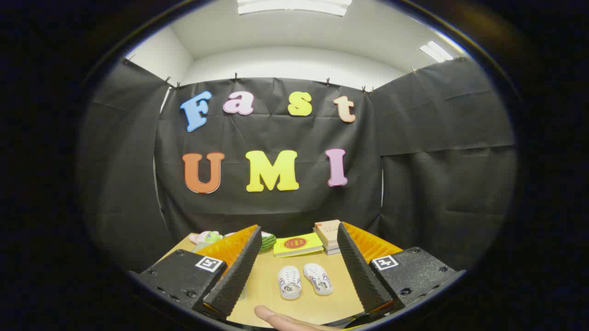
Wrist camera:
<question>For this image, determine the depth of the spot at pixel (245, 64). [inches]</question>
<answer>42.5</answer>
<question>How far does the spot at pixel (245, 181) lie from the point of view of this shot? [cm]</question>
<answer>98.3</answer>
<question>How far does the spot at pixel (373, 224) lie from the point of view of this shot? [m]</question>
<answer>1.133</answer>
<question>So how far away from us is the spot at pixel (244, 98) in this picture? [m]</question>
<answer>1.025</answer>
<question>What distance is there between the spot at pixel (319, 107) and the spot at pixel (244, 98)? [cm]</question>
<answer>62.4</answer>
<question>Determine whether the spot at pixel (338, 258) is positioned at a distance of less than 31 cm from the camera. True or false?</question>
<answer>false</answer>
